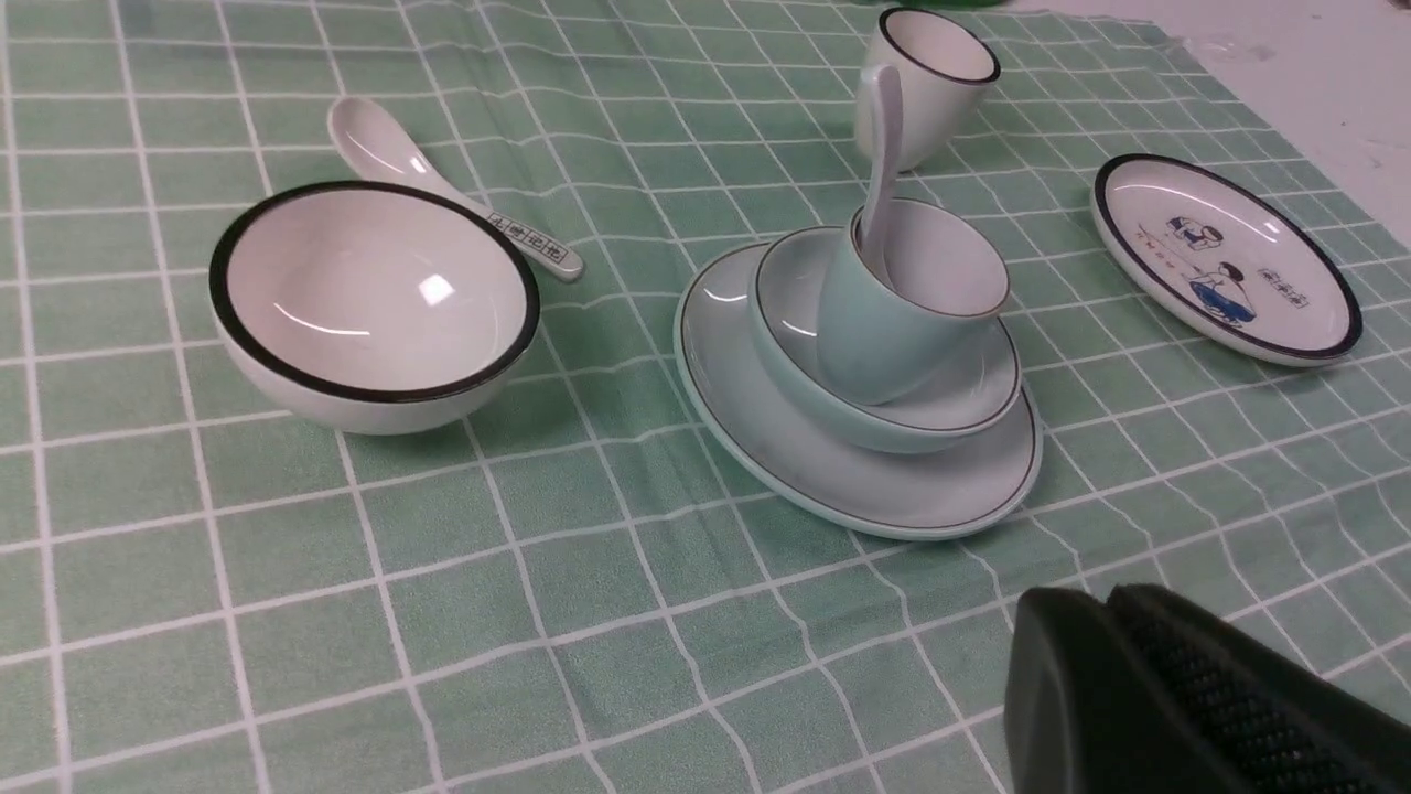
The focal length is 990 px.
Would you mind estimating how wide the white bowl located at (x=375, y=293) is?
10.9 cm or so.
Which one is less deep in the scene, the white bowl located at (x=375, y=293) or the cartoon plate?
The nearer one is the white bowl.
